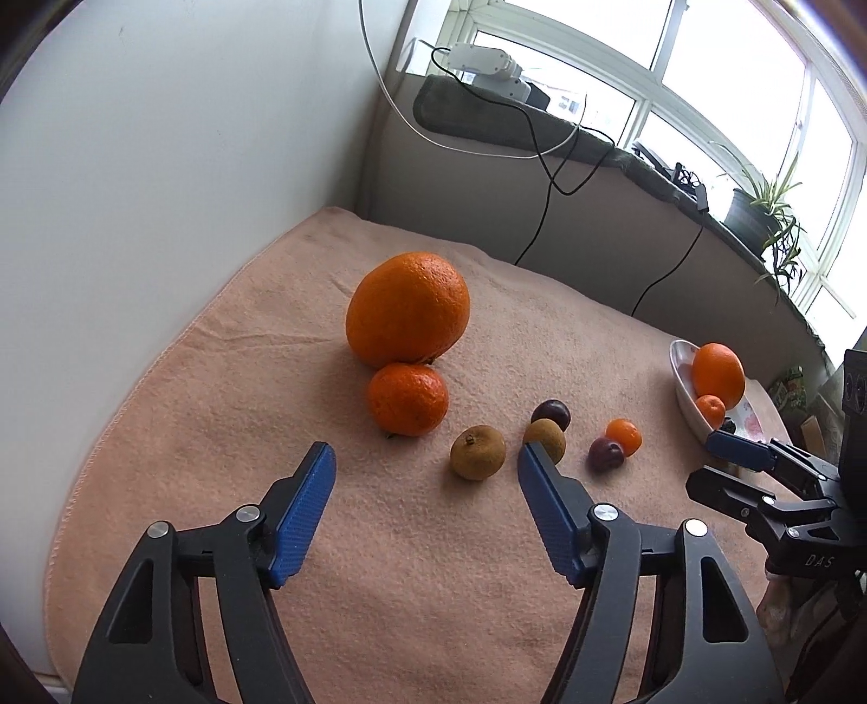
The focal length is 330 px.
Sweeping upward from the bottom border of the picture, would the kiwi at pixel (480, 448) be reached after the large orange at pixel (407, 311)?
no
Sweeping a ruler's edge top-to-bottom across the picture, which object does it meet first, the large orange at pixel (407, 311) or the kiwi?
the large orange
